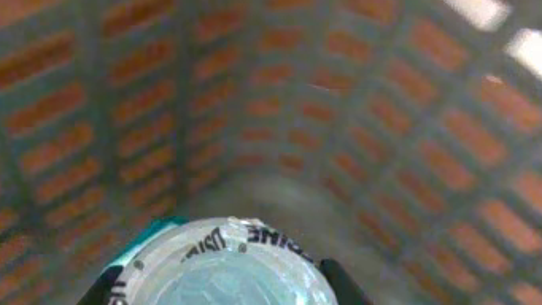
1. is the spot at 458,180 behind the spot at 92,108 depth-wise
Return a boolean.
true
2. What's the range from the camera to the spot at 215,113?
Looks like 23.0 cm.
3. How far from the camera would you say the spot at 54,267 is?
Looks like 22.7 cm.
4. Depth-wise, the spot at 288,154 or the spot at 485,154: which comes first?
The spot at 485,154 is in front.
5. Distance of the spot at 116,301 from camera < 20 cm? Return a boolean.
true
